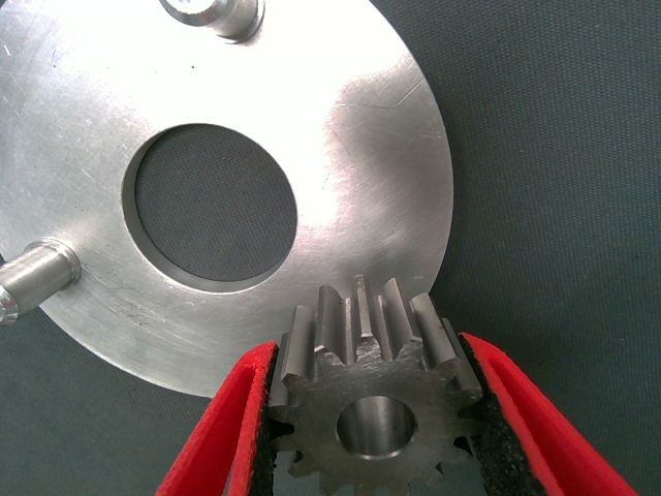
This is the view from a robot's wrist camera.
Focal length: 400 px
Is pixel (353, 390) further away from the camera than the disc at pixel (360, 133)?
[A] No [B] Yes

[A] No

